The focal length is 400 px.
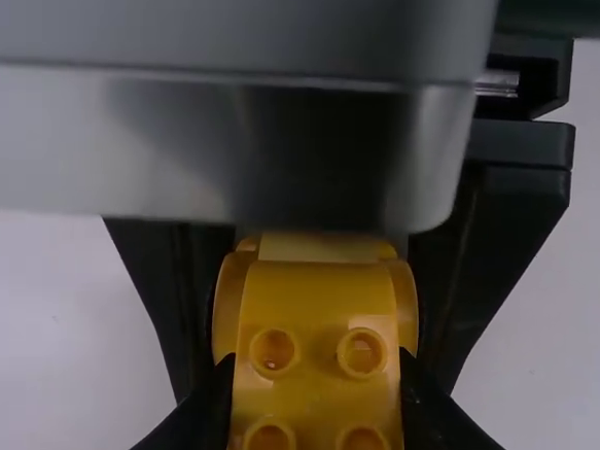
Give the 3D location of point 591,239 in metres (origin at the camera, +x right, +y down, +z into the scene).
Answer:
(0.110, 0.005, 0.146)

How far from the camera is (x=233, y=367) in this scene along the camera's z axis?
0.082 m

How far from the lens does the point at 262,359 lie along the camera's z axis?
0.246 ft

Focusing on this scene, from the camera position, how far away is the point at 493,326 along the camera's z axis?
0.435 ft

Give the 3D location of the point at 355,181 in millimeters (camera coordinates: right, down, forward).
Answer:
(6, -4, 41)

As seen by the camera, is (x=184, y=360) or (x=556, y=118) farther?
(x=556, y=118)

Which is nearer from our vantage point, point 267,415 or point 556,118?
point 267,415

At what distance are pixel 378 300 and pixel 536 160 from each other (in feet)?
0.131

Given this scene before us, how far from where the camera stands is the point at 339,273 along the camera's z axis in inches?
3.28

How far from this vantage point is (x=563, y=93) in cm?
7.5

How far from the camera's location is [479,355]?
5.07 inches

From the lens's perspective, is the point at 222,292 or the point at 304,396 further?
the point at 222,292

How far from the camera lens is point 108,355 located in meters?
0.129

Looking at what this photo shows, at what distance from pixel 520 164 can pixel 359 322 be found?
4.3cm

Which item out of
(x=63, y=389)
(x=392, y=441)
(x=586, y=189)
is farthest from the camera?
(x=586, y=189)

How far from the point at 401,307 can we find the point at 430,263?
0.014 meters

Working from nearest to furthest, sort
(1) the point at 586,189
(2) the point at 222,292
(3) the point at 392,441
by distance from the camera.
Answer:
(3) the point at 392,441
(2) the point at 222,292
(1) the point at 586,189

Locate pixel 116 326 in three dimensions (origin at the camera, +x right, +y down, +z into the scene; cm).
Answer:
(-6.0, 3.3, 13.2)

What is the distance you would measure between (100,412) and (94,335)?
0.93 inches

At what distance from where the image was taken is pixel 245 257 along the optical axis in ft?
0.329

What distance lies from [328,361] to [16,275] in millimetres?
121

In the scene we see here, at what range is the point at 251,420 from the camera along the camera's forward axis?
0.235 feet
